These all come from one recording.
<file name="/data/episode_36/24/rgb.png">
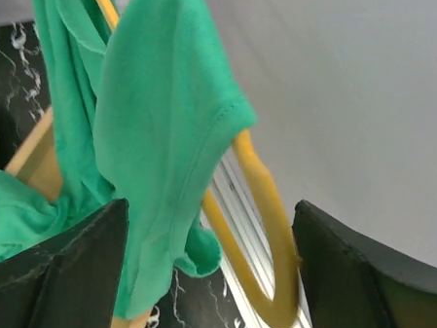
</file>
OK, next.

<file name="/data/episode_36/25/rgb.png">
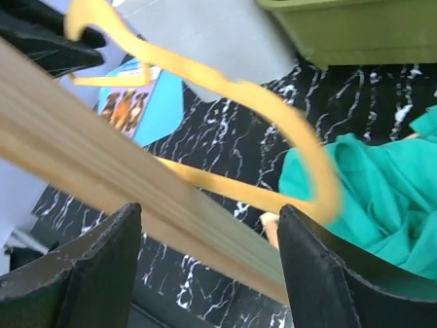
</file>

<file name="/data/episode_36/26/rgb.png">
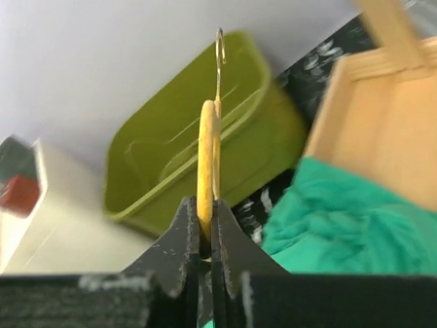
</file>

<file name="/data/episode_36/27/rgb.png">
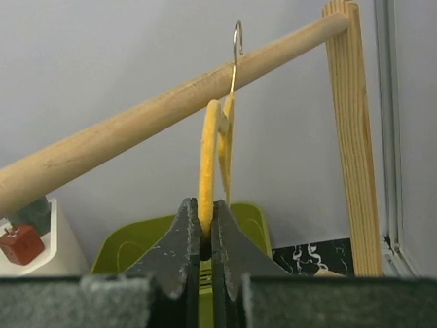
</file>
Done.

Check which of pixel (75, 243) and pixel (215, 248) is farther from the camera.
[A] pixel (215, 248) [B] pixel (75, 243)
B
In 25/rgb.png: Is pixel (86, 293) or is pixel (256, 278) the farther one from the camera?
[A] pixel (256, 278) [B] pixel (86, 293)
A
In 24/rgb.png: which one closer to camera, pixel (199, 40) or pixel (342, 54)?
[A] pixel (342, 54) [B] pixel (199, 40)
B
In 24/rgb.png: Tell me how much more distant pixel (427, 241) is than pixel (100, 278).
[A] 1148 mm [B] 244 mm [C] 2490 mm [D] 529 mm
B
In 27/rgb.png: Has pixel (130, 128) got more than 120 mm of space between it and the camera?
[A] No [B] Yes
B
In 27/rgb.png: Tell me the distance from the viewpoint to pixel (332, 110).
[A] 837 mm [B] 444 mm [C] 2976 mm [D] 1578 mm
A
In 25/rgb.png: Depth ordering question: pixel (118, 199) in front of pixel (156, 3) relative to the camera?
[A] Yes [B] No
A
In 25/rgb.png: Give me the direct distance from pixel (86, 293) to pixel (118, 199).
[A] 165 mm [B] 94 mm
B
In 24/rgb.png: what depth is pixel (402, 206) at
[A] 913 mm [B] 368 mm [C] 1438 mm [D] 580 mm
B
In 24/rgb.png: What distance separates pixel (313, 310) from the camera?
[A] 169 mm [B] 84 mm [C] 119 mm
C
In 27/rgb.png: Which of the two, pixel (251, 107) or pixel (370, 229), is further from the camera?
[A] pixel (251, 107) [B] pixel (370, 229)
A
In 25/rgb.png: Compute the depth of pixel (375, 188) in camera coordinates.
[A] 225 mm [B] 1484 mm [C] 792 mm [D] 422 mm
D
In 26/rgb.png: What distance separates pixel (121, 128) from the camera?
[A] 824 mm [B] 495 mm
A
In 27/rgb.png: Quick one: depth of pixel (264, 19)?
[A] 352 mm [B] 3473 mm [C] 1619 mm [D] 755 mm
D
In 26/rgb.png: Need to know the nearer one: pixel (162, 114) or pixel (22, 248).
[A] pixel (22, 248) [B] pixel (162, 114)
A
